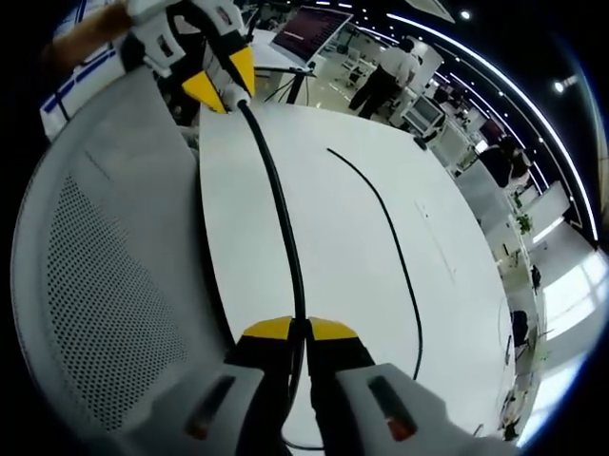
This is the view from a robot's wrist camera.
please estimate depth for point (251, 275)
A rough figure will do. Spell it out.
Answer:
twenty-eight centimetres
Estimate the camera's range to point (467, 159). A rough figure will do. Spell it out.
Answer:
one hundred seventy-one centimetres
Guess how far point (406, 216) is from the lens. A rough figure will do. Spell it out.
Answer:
fifty centimetres
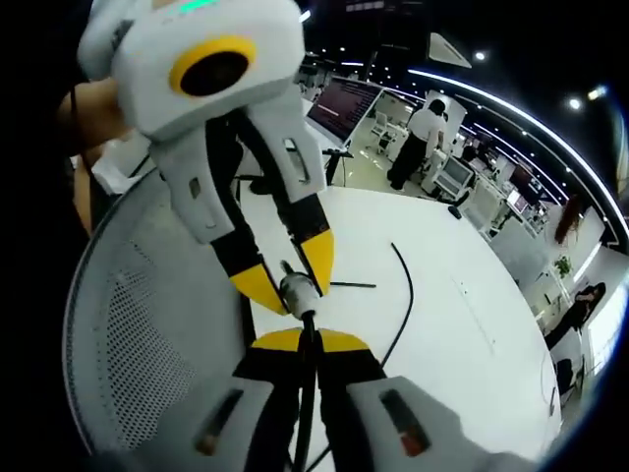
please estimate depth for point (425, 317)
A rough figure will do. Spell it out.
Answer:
forty centimetres
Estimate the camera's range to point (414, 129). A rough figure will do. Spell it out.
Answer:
two hundred twenty-nine centimetres
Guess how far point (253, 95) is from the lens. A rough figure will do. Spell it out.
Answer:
seven centimetres
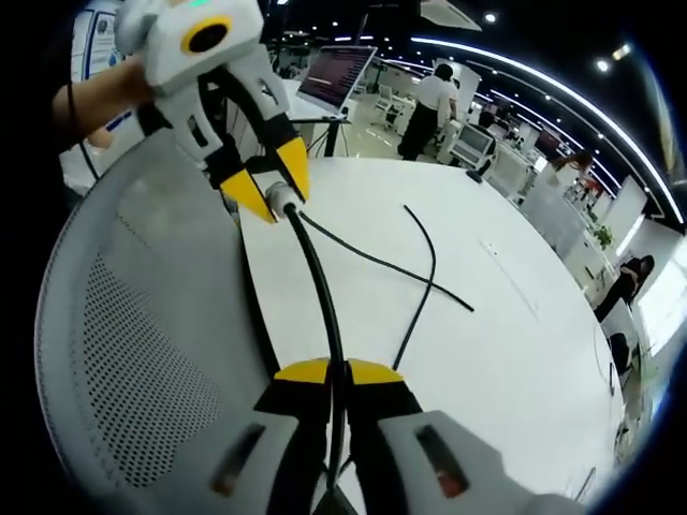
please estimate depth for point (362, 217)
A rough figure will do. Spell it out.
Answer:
forty-nine centimetres
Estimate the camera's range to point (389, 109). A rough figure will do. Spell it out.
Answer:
three hundred forty-seven centimetres
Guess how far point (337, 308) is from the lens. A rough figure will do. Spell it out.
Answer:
thirty-three centimetres
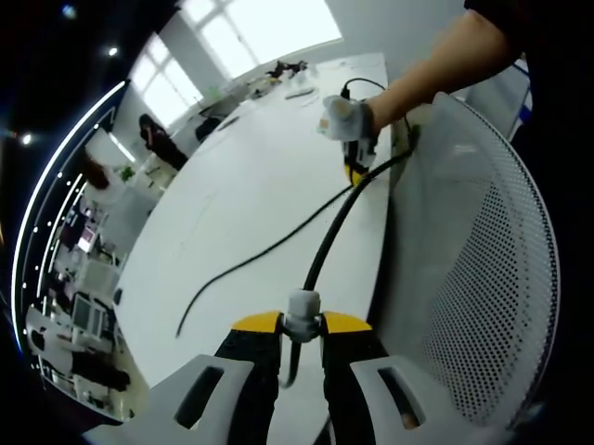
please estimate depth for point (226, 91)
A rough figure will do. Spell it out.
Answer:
one hundred ninety-seven centimetres
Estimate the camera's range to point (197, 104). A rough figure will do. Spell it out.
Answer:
two hundred thirty-four centimetres
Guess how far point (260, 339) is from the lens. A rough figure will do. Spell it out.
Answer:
seven centimetres
